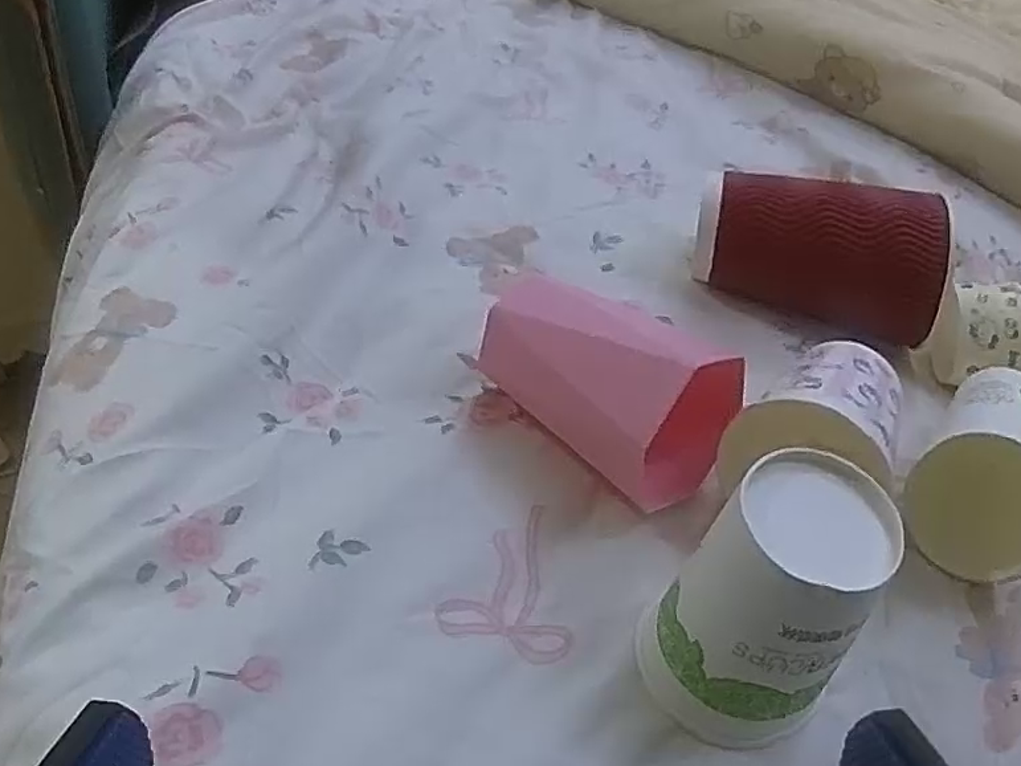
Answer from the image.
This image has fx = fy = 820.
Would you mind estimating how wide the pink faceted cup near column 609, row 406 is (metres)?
about 0.059 metres
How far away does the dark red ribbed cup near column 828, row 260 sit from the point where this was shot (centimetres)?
about 36.1 centimetres
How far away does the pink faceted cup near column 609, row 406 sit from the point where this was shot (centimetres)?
about 28.5 centimetres
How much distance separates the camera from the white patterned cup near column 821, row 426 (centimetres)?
about 27.1 centimetres
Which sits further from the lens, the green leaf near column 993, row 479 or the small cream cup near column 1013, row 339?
the small cream cup
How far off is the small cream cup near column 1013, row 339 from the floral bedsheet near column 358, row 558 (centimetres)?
about 32.2 centimetres
